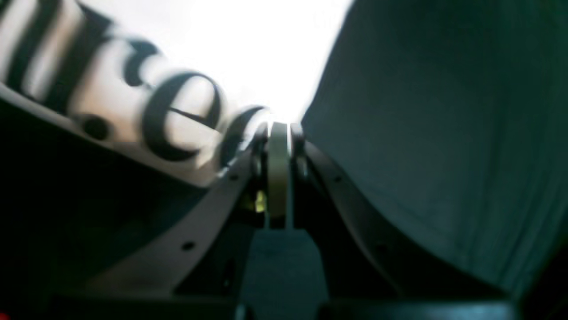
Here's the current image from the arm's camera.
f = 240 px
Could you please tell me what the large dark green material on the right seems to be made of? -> It seems to be made of fabric.
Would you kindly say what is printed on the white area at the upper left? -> Large dark lettering
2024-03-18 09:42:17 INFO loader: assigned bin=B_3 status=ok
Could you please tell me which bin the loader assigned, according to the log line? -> B_3
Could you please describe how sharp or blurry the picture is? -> The picture is quite blurry, with soft edges throughout.
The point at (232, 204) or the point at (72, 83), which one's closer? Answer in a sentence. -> The point at (232, 204) is the nearer one.
